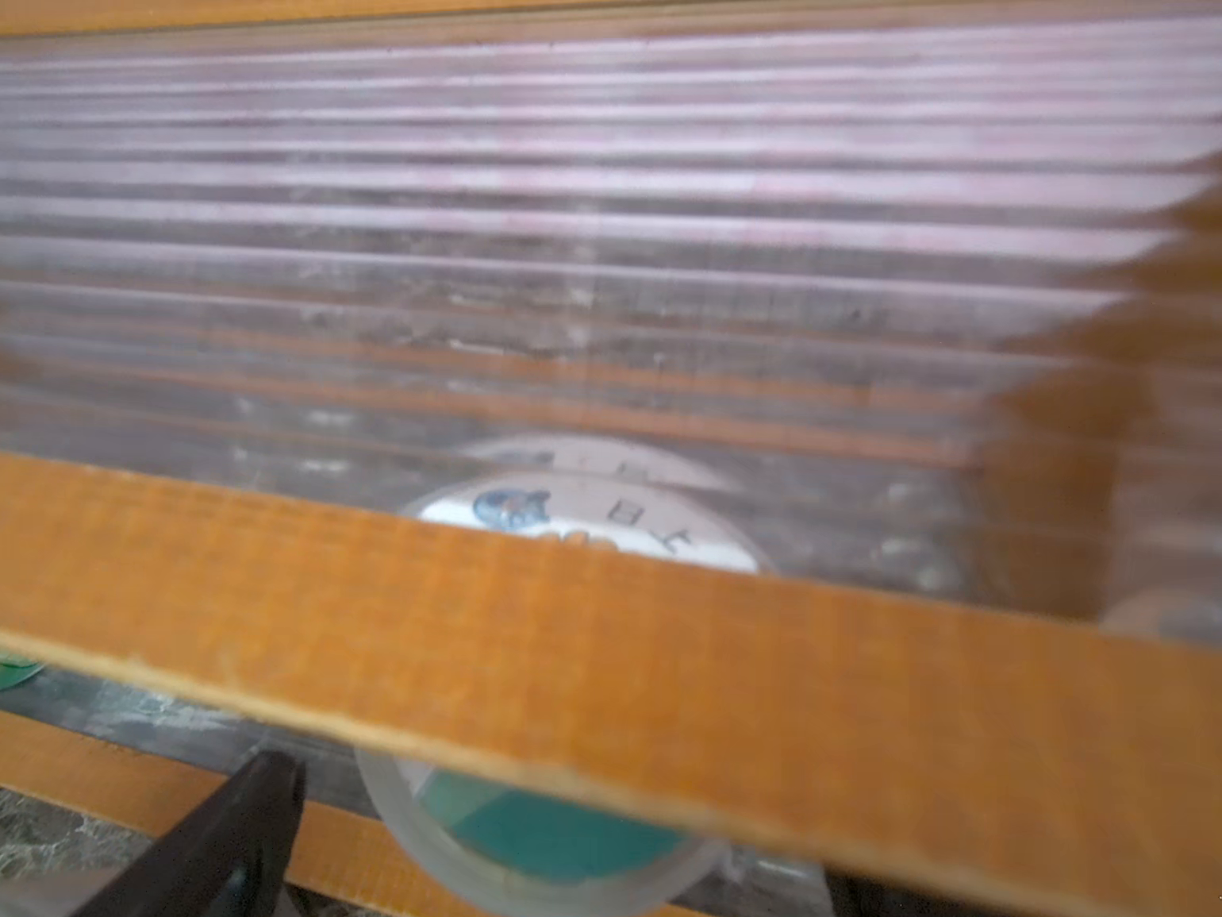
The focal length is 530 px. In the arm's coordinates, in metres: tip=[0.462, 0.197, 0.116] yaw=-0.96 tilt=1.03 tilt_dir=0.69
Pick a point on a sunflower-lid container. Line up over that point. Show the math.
Sunflower-lid container: at (556, 858)
Going straight down, the gripper lands at: (550, 782)
Error right in the picture: about 0.001 m
Error up in the picture: about -0.011 m
Picture right, in the arm's axes = (cos(yaw), sin(yaw)) = (cos(-0.96), sin(-0.96)) = (0.574, -0.819)
Picture up, in the arm's axes = (-sin(yaw), cos(yaw)) = (0.819, 0.574)
Move = error right * picture right + error up * picture up = 0.001 * (0.574, -0.819) + (-0.011) * (0.819, 0.574) = (-0.008, -0.007) m
Goal = tip + move = (0.462, 0.197) + (-0.008, -0.007) = (0.454, 0.190) m
Distance to move = sqrt((-0.008)^2 + (-0.007)^2) = 0.011 m
Already lined up (within 0.02 m)? 0.011 < 0.02, so yes
